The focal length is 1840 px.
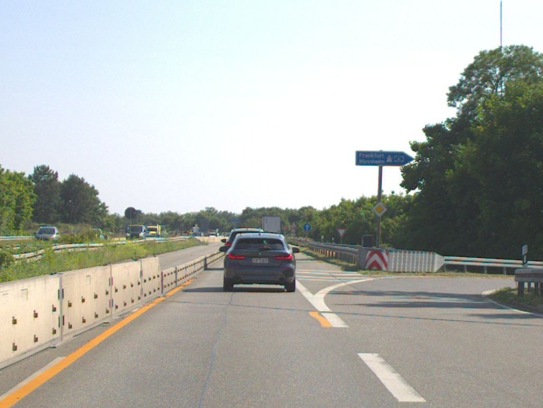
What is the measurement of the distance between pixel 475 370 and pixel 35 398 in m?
5.48

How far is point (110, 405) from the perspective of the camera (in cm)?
1544

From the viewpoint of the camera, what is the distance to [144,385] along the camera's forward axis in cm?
1726

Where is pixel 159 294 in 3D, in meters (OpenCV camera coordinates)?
(-2.16, 1.72, 35.48)

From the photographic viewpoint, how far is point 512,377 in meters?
18.5

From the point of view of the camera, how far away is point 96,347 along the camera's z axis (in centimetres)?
2233

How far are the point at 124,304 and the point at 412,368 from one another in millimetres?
10130

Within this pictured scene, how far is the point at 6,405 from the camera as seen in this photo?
1521 cm

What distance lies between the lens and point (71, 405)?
1540cm

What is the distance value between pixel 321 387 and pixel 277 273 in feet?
87.3

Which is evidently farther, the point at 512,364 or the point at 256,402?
the point at 512,364

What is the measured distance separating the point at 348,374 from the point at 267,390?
6.61ft

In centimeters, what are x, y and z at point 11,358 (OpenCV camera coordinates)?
(-252, 149, 1786)

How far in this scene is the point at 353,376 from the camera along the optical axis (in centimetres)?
1836

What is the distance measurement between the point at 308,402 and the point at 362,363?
175 inches

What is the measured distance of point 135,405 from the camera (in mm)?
15291

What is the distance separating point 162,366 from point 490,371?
3.46 metres

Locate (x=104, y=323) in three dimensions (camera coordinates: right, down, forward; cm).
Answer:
(-233, 166, 2574)

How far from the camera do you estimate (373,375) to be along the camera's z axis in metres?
18.7
